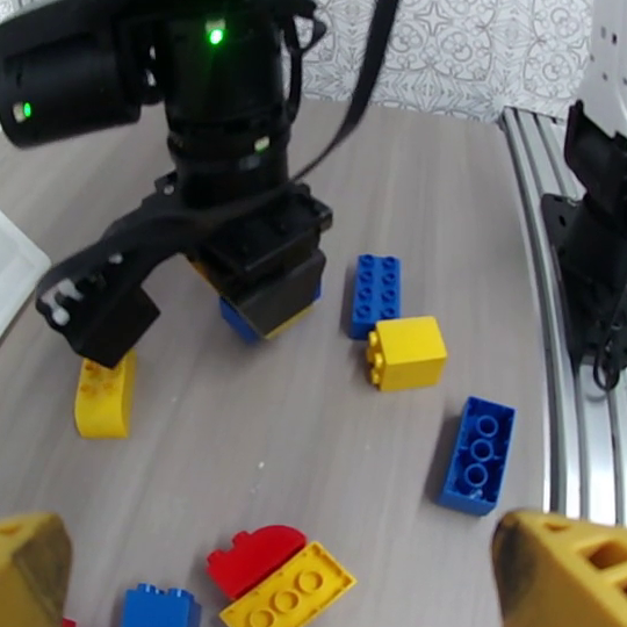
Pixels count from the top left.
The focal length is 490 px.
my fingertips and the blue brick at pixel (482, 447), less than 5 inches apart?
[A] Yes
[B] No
B
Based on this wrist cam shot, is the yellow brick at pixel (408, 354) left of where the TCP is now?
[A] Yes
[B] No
B
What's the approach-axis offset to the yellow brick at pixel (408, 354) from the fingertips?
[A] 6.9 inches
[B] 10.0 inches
A
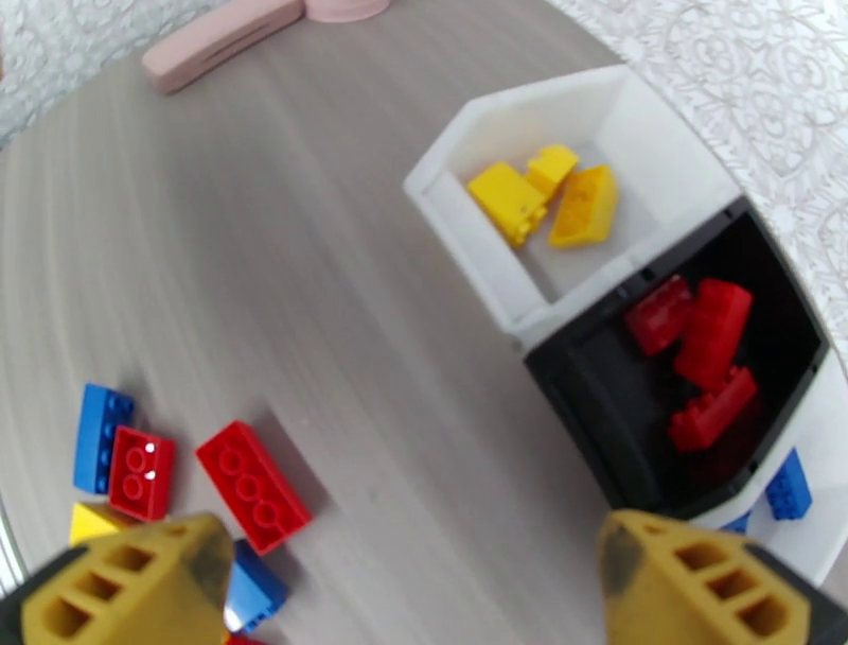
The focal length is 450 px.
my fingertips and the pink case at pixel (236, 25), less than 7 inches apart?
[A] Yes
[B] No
B
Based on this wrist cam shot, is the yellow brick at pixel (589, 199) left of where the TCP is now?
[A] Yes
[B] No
B
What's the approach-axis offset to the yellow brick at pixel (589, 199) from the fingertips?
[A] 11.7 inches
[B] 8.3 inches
B
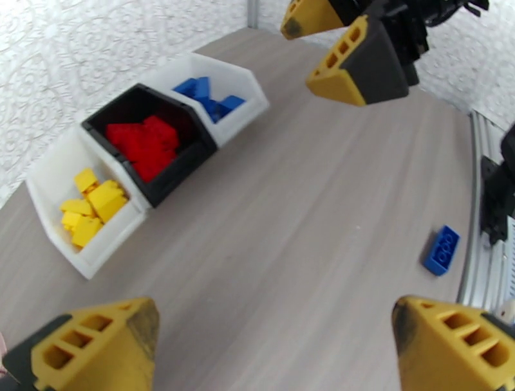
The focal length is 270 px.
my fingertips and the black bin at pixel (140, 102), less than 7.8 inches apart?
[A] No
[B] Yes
A
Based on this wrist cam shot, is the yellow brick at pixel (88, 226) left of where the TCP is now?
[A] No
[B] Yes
B
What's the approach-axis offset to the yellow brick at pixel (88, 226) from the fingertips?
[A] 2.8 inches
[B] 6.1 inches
B
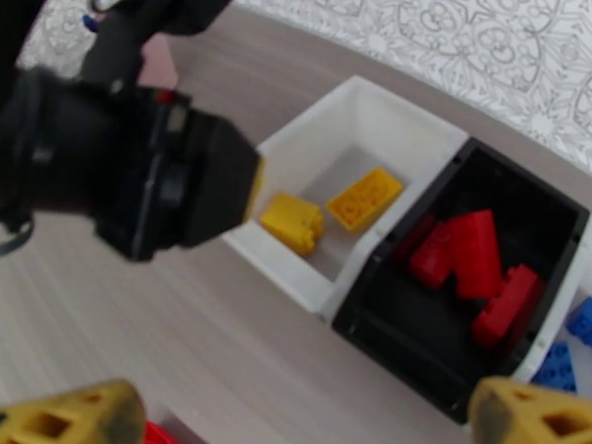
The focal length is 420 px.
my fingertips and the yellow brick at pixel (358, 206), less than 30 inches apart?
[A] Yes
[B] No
A
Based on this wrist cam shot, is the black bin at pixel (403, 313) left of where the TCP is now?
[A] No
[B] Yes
A
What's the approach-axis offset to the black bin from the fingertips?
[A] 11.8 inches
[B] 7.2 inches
B
